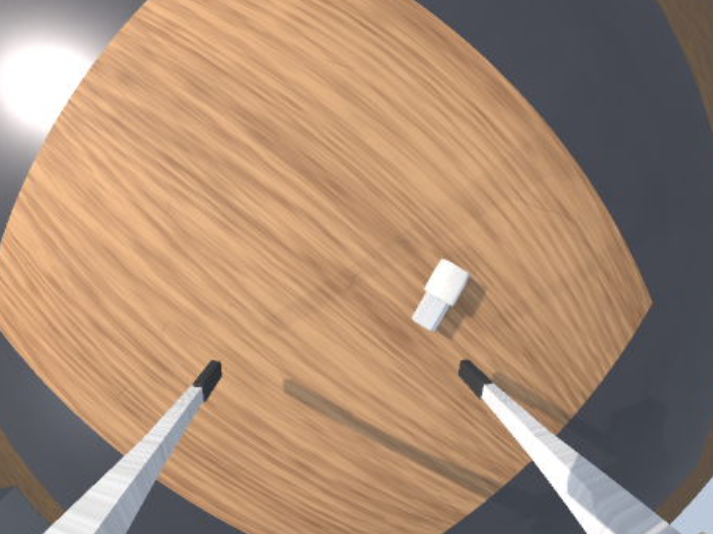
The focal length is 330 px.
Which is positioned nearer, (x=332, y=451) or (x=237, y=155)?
(x=237, y=155)

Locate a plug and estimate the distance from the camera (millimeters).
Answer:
(440, 294), 150 millimeters

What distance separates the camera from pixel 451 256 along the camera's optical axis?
0.532ft

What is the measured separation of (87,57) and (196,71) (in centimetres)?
8.2

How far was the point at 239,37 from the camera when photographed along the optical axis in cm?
13.4

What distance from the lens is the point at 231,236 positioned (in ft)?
0.49

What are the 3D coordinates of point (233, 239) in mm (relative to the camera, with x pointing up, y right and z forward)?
(14, -58, 149)

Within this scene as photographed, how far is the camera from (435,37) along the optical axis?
0.14 m

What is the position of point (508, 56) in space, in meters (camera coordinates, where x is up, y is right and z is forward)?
(0.120, 0.090, 0.151)

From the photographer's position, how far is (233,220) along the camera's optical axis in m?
0.15

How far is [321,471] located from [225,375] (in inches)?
3.34

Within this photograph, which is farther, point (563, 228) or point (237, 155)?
point (563, 228)

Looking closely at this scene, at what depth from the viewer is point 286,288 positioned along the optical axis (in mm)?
155

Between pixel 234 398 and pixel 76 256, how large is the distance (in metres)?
0.12

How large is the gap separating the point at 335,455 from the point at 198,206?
158 millimetres

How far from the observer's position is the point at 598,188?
0.17m

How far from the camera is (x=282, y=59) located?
0.14m
